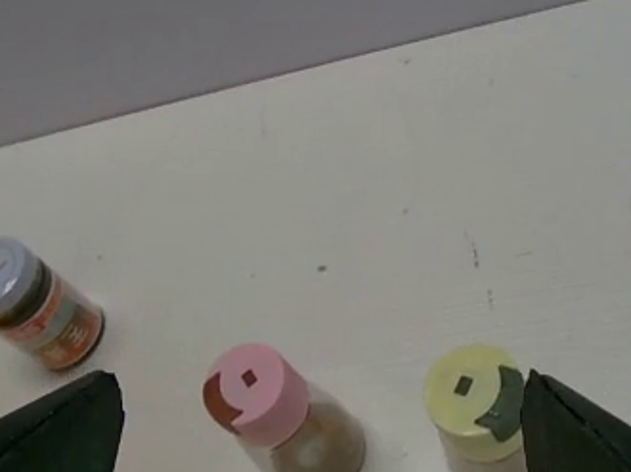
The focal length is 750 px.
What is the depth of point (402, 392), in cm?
47.4
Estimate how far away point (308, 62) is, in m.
0.66
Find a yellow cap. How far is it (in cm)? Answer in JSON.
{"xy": [473, 386], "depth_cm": 34.2}
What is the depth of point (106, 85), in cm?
68.8
